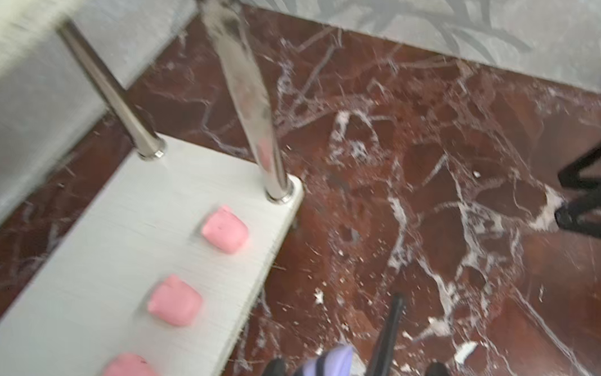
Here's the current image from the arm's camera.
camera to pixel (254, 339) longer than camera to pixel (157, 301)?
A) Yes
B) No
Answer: A
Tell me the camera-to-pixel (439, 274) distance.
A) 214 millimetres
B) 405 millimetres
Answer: B
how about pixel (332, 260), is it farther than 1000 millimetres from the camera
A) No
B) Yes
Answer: A
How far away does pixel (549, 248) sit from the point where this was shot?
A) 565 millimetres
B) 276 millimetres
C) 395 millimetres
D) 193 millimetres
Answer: C
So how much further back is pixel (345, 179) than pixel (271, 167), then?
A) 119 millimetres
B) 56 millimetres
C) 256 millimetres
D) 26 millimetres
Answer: A
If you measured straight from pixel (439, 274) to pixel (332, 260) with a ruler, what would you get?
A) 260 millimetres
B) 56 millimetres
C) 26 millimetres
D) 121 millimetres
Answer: D
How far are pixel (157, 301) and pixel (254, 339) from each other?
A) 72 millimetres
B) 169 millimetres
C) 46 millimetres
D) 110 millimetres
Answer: D
